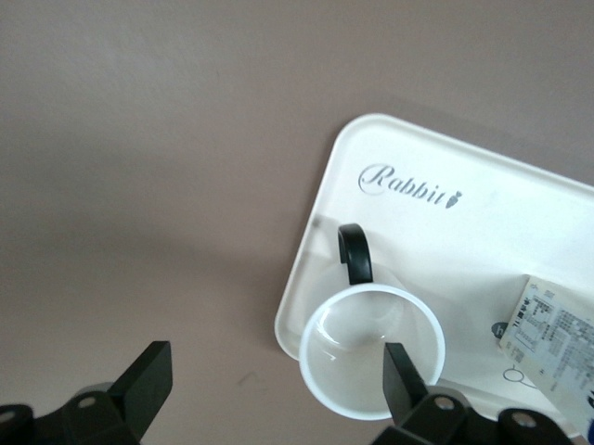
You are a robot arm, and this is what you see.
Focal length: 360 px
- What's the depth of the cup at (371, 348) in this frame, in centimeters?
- about 32.0 cm
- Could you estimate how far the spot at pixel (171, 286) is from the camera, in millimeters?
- about 319 mm
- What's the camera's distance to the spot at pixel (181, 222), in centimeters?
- about 31.0 cm
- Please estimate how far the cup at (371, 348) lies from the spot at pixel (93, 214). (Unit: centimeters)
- about 27.1 cm
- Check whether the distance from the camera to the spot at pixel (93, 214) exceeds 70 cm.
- nope
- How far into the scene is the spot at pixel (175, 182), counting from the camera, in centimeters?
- about 30.5 cm
